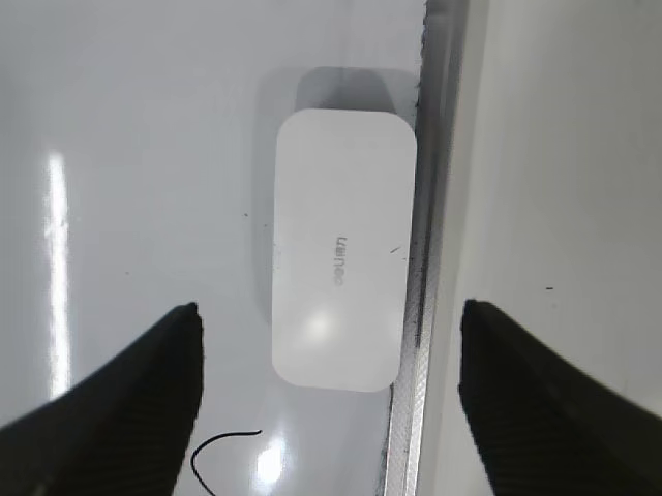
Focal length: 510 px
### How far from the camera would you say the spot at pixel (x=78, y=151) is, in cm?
25.7 centimeters

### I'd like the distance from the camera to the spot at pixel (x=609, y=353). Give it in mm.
262 millimeters

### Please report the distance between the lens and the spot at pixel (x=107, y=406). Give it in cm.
7.7 centimeters

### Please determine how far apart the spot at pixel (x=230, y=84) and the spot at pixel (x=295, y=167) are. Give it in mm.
59 millimeters

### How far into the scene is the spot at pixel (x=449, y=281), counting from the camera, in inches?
10.3 inches

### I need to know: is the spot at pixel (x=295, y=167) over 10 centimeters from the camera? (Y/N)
Y

